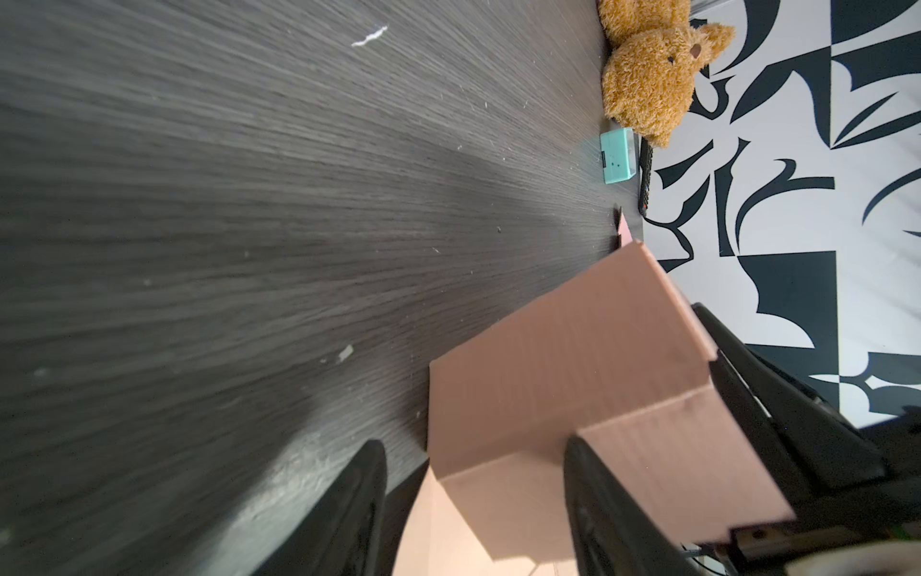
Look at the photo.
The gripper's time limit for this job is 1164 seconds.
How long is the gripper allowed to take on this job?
It is allowed 1164 seconds.
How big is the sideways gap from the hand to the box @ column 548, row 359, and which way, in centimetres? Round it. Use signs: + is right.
3
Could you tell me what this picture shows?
A wrist or hand-held gripper camera looks over a dark wood-grain surface with a pinkish-tan box-like object near the gripper's dark fingers, and a fuzzy plush toy, a small teal object and a black-and-white patterned backdrop beyond.
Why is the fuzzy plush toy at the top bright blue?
It isn't blue; it's golden brown.
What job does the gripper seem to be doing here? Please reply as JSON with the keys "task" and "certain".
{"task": "grasping or handling a pinkish-tan box-like object", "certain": false}
